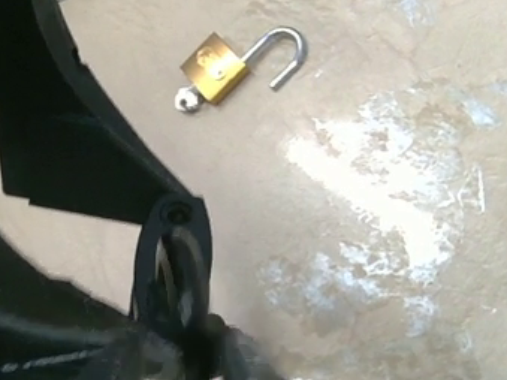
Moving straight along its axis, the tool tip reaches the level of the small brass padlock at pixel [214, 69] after 10 inches.
